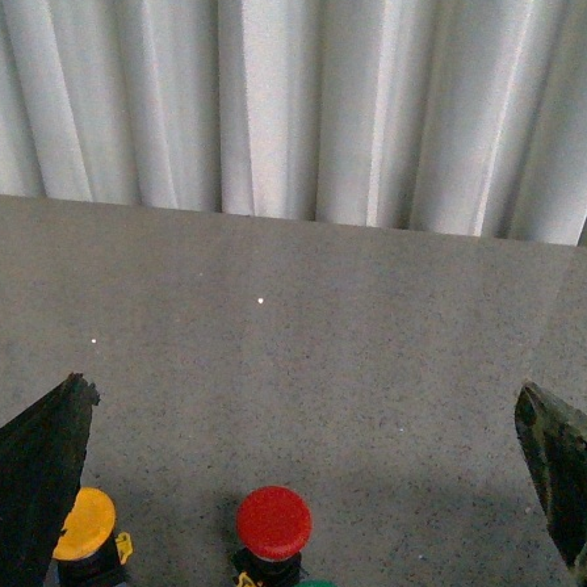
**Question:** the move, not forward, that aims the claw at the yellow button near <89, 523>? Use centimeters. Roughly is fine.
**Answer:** Left: 9 cm / down: 16 cm.

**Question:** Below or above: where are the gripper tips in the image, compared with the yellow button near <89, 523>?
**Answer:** Above.

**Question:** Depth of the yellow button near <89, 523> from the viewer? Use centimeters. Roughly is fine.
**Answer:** Around 26 cm.

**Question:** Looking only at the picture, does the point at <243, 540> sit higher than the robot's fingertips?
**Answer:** No.

